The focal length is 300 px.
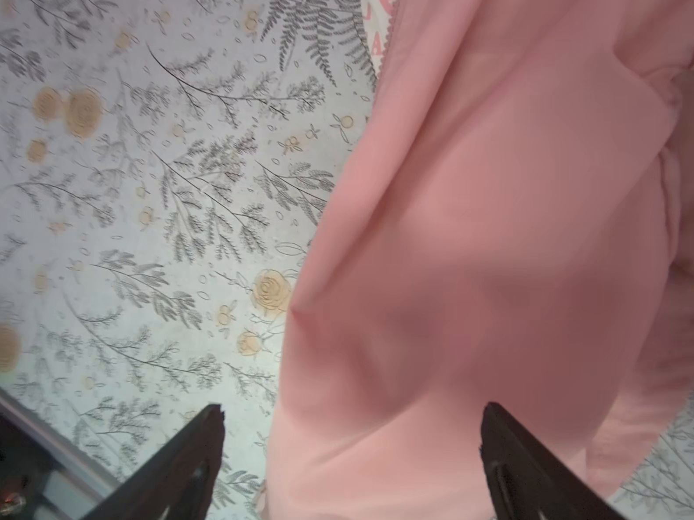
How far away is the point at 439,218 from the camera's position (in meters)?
0.127

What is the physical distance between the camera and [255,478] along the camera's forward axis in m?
0.211

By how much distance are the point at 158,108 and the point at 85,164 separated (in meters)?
0.079

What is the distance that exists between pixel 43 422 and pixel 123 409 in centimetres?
8.0

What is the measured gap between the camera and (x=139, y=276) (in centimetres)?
23.6

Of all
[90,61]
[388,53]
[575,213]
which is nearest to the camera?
[575,213]

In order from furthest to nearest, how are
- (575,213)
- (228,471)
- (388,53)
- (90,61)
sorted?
1. (90,61)
2. (228,471)
3. (388,53)
4. (575,213)

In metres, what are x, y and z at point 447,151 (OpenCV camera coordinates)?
(0.043, -0.044, 0.126)

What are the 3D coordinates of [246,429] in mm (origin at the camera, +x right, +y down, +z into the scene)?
(-71, 112, 213)

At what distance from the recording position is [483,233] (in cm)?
12.4

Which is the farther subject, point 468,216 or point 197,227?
point 197,227

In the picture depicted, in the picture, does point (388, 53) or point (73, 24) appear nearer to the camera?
point (388, 53)

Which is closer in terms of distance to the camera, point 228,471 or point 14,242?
point 228,471

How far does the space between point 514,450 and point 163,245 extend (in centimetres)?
24.8

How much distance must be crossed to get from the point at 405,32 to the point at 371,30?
5.0cm

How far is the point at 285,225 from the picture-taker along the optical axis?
0.211 m

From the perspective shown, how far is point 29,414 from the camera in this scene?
0.255 m

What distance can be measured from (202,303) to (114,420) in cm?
11.6

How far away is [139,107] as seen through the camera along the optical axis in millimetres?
240

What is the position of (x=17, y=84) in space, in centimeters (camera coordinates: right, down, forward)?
(-29.5, -14.8, 26.9)

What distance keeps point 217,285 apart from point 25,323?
0.608 feet

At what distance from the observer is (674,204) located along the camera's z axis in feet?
0.393

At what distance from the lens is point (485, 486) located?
133 millimetres
